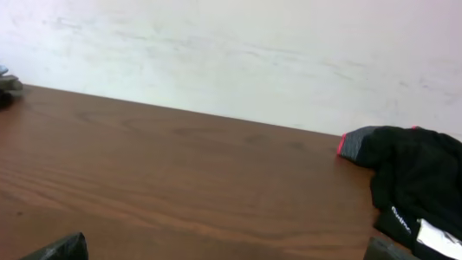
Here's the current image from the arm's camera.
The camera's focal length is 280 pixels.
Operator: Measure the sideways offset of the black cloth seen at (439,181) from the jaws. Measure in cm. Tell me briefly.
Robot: Should be 30.2 cm right.
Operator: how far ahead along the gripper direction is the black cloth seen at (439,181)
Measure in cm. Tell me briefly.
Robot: Still 27.6 cm.
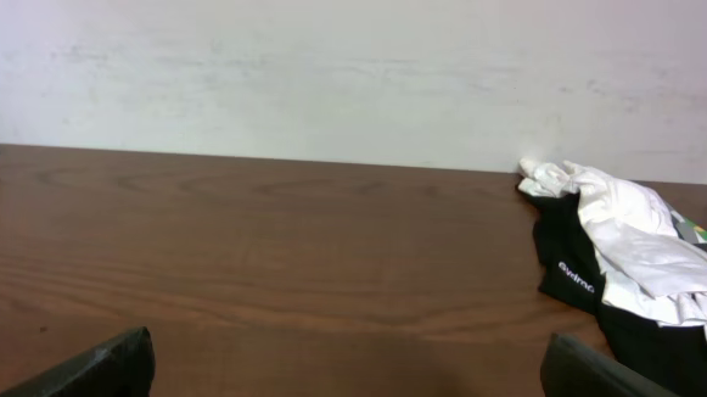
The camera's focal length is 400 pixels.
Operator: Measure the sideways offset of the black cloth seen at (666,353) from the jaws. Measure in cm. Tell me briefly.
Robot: Should be 24.5 cm right.
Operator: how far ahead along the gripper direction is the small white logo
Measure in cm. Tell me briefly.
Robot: Still 24.9 cm.
